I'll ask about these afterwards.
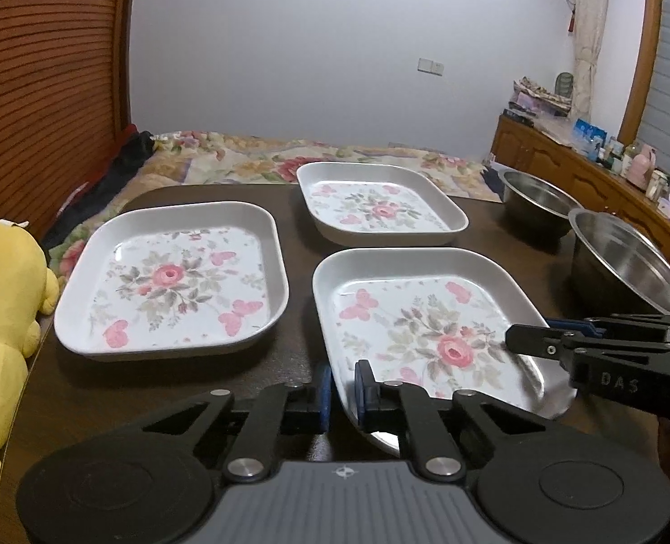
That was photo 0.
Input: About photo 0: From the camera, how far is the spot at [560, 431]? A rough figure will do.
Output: Approximately 6 cm
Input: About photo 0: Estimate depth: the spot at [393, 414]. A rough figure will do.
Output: Approximately 9 cm
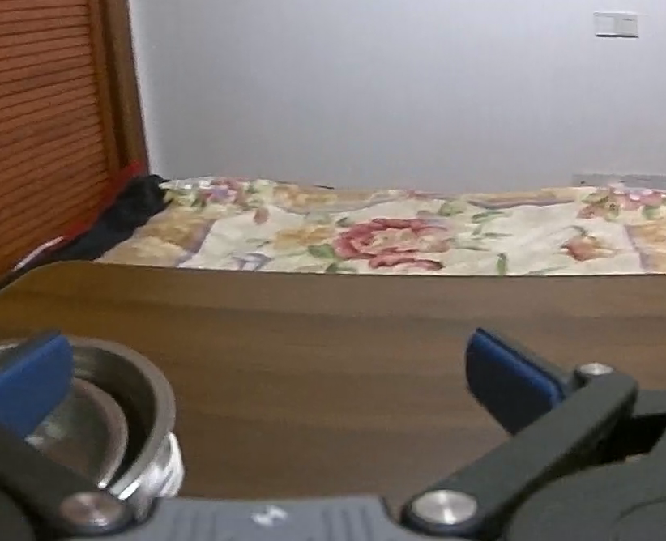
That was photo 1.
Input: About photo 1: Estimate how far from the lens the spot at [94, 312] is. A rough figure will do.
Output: Approximately 51 cm
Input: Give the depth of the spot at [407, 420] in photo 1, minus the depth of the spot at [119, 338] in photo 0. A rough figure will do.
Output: 19 cm
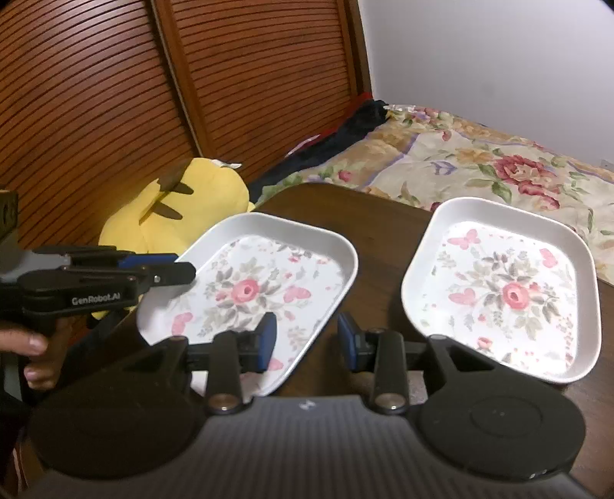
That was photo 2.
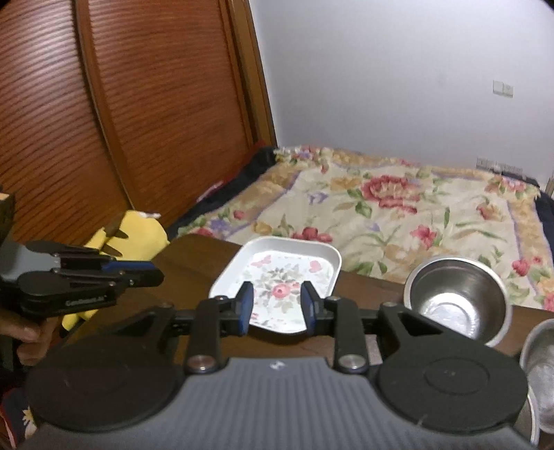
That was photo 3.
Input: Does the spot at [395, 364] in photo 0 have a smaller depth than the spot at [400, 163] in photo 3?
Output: Yes
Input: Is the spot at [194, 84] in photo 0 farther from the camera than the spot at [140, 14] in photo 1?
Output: No
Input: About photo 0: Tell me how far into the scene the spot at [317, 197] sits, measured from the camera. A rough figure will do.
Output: Approximately 33 cm
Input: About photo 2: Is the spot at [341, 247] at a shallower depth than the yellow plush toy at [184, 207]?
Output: Yes
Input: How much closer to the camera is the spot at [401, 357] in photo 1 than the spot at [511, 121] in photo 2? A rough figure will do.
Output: 89 cm
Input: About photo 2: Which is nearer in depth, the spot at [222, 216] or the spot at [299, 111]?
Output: The spot at [222, 216]
